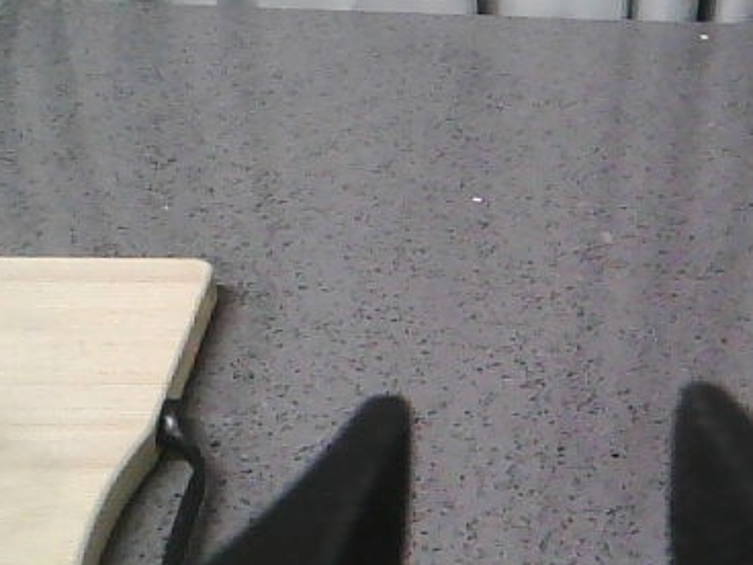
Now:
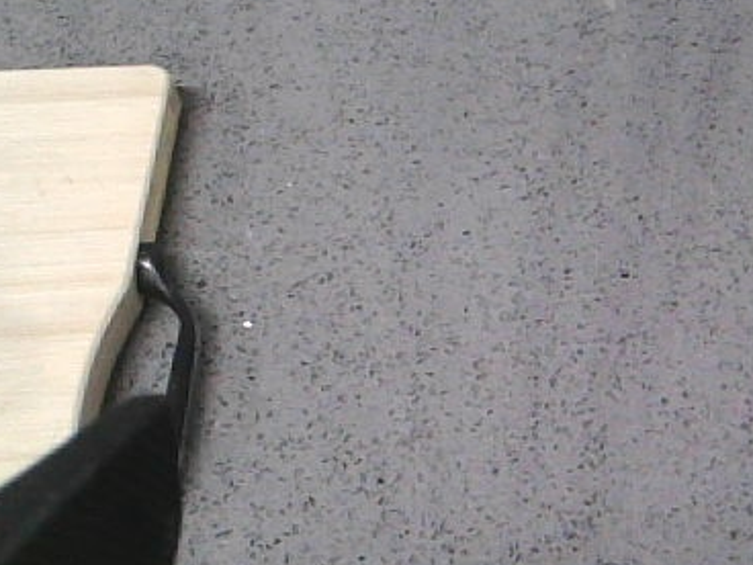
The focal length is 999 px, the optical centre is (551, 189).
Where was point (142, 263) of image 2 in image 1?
[165, 416]
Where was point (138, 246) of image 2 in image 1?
[164, 400]
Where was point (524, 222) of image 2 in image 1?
[522, 406]
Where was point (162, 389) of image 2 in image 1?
[166, 533]
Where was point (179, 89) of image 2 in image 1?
[217, 285]
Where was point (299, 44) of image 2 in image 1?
[328, 256]
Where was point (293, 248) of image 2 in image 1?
[304, 418]
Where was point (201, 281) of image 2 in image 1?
[215, 442]
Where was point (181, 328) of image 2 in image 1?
[190, 481]
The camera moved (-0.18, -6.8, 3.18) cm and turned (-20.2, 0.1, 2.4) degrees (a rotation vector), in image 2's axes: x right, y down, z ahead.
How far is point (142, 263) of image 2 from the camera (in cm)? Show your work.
Same point in image 1: (165, 416)
Lens distortion: small
Corrected for the turn = (165, 416) rotated by (20.2, -0.1, -2.4) degrees = (173, 75)
Shift in y = 75 - 263 = -188 px
Pixels from centre = 75 - 189 = -114 px
Depth = (focal length * move down - pixels from centre * move ahead) / shift = (999 * (-6.8) - (-114) * 3.18) / (-188) = (-6793.2 - (-362.52)) / (-188) = -6430.68 / (-188) = 34.2 cm
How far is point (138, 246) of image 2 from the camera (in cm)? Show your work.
Same point in image 1: (164, 400)
Lens distortion: small
Corrected for the turn = (164, 400) rotated by (20.2, -0.1, -2.4) degrees = (169, 60)
Shift in y = 60 - 246 = -186 px
Pixels from centre = 60 - 189 = -129 px
Depth = (focal length * move down - pixels from centre * move ahead) / shift = (999 * (-6.8) - (-129) * 3.18) / (-186) = (-6793.2 - (-410.22)) / (-186) = -6382.98 / (-186) = 34.3 cm
